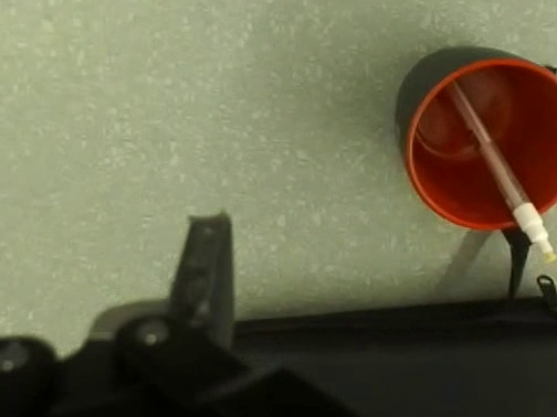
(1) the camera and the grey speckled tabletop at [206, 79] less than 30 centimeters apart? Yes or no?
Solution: No.
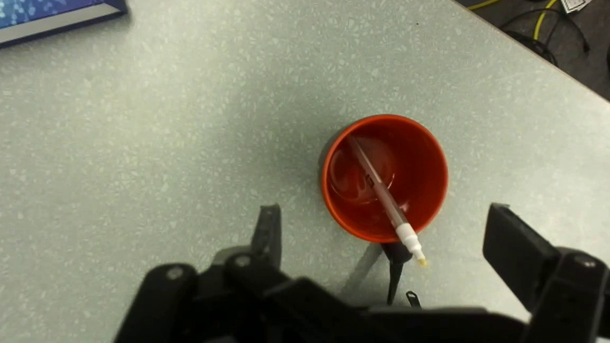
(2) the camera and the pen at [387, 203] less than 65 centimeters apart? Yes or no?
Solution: Yes.
